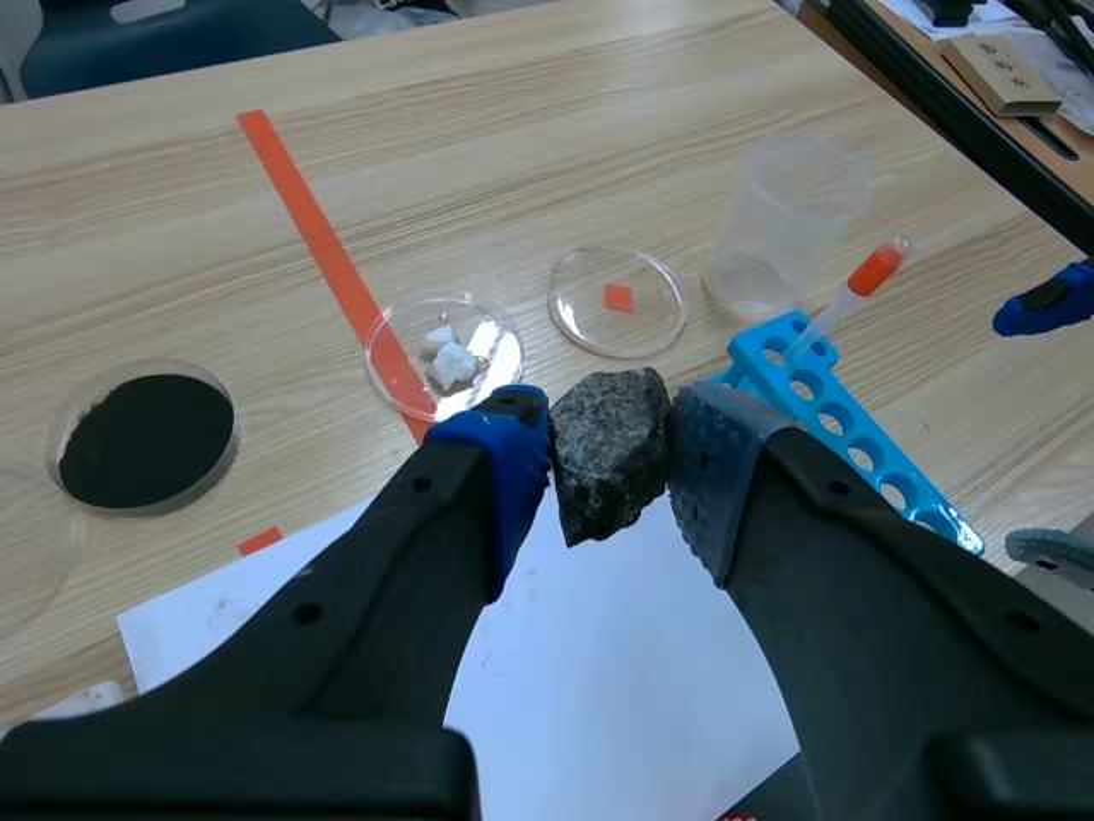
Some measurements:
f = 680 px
> Which of the black-filled dish at (146, 440) and the rough dark grey mineral at (609, 437) is at the greater distance from the camera?
black-filled dish
> In the real world, how wide is the rough dark grey mineral at (609, 437)? [centimetres] Number only.
2.6
> Please tell me the depth of the white sheet at (636, 659) as seen from the camera. [centimetres] Number only.
32.3
